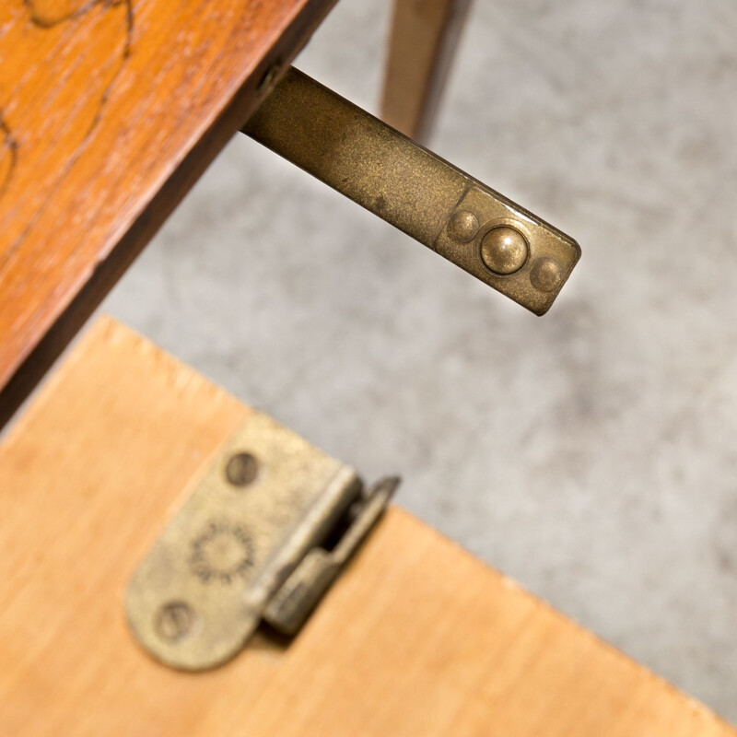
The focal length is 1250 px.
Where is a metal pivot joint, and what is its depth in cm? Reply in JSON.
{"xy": [415, 192], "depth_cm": 28.2}
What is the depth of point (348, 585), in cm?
38.3
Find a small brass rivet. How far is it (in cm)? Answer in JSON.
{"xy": [504, 250], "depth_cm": 28.1}
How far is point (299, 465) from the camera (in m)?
0.387
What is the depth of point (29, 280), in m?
0.242
